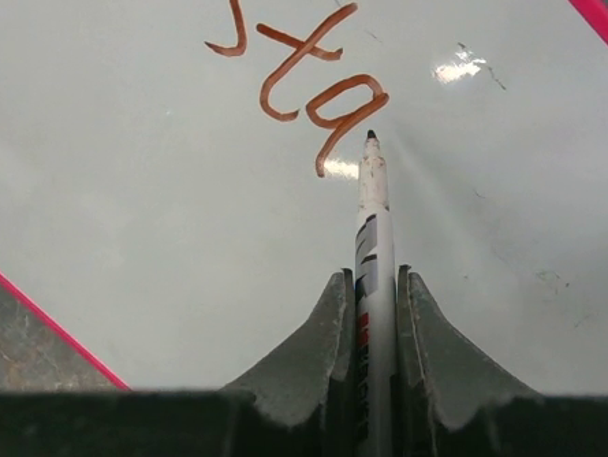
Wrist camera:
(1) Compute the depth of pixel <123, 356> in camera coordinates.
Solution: approx. 32.2 centimetres
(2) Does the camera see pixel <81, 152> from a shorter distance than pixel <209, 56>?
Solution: no
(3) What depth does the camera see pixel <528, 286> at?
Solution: approx. 19.8 centimetres
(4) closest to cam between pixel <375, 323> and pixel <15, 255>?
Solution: pixel <375, 323>
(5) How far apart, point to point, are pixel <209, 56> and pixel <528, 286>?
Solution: approx. 13.6 centimetres
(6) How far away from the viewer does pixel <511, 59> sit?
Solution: approx. 16.4 centimetres
